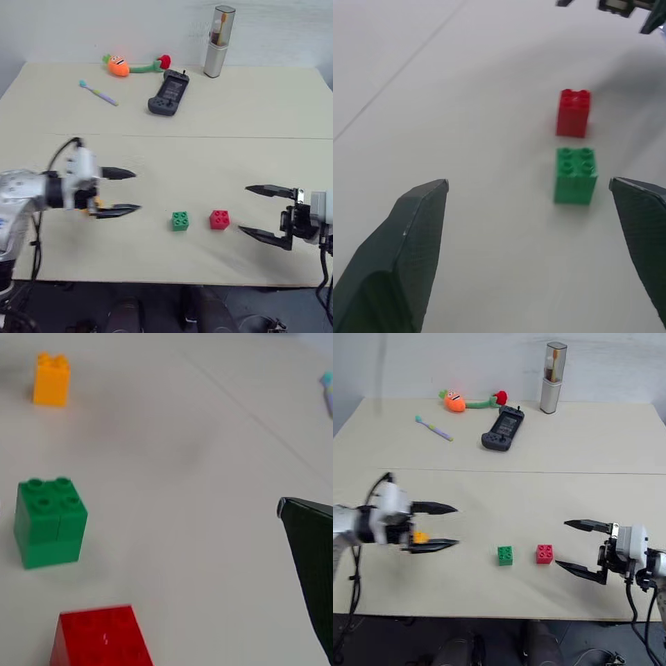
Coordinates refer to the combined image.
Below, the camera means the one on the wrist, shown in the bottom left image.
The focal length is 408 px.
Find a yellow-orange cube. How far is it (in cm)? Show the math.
Location: (50, 380)
Edge pixels: (49, 405), (53, 355)
Apparent span = √((53 − 49)² + (405 − 355)²) = 50 px
Physical span ≈ 4.6 cm
Depth = focal length × physical span / apparent span = 408 × 4.6 / 50 = 37.5 cm
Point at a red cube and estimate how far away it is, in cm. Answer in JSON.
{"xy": [101, 665], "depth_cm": 14.9}
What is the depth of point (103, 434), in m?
0.364
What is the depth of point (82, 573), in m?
0.230
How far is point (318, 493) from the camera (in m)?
0.361
